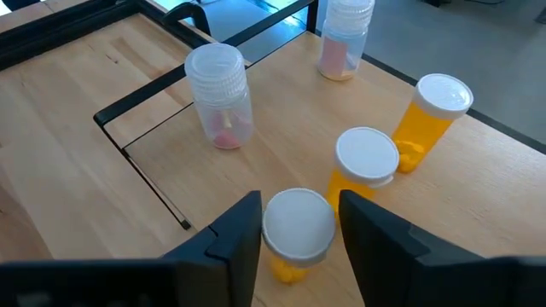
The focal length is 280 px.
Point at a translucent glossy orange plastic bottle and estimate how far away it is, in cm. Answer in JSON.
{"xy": [367, 153], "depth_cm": 11.3}
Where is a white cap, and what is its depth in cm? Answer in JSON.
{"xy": [299, 225], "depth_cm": 9.4}
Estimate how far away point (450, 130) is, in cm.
19.2
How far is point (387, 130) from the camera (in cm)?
19.4
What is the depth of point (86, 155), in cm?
35.5
